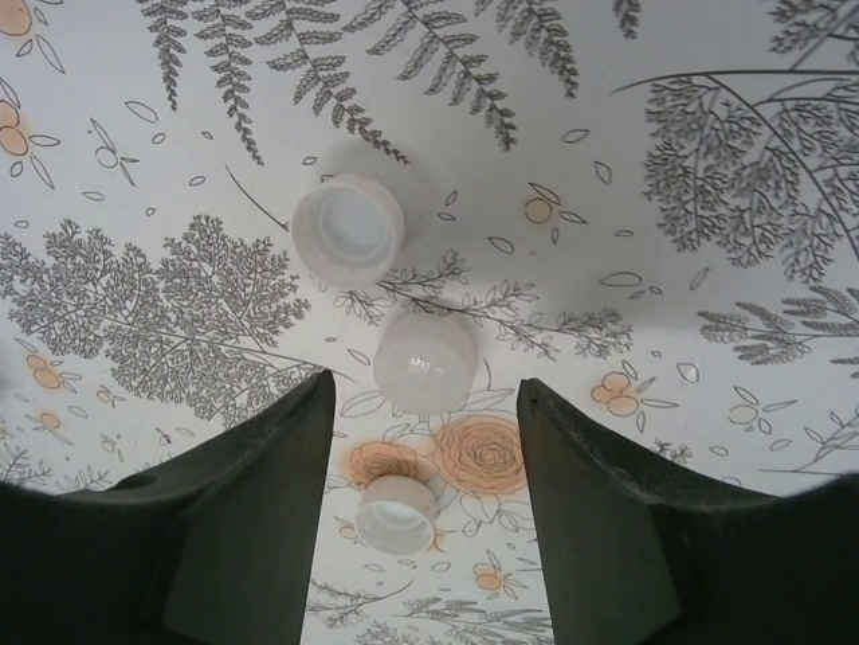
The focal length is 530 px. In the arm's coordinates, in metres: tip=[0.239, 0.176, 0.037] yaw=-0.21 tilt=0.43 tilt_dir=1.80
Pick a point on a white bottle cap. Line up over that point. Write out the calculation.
White bottle cap: at (346, 222)
Where the gripper would land: (439, 351)
Error right in the image ≈ -0.027 m
Error up in the image ≈ 0.040 m
Image right, in the arm's axes = (cos(yaw), sin(yaw)) = (cos(-0.21), sin(-0.21)) = (0.978, -0.208)
Image up, in the arm's axes = (-sin(yaw), cos(yaw)) = (0.208, 0.978)
Move = error right × image right + error up × image up = -0.027 × (0.978, -0.208) + 0.040 × (0.208, 0.978) = (-0.018, 0.045) m
New position = tip + move = (0.239, 0.176) + (-0.018, 0.045) = (0.221, 0.221) m
Distance to move = √((-0.018)² + 0.045²) = 0.048 m
Lined up before moving (within 0.02 m)? 0.048 ≥ 0.02, so no
